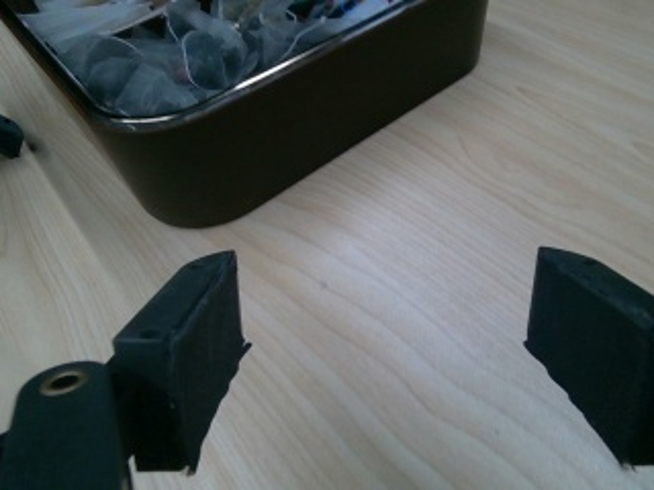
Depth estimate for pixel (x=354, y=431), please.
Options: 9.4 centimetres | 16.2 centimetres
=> 16.2 centimetres
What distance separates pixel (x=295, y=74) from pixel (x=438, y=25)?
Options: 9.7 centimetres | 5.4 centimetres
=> 9.7 centimetres
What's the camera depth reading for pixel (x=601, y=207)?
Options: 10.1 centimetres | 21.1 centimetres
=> 21.1 centimetres
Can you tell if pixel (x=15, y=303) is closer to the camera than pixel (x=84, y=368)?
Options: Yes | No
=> No
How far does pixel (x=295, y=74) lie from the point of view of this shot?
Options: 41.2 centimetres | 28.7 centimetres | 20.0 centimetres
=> 20.0 centimetres
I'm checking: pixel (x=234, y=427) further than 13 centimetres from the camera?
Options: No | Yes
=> Yes
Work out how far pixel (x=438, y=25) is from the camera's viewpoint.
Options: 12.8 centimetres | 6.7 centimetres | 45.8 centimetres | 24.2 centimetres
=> 24.2 centimetres
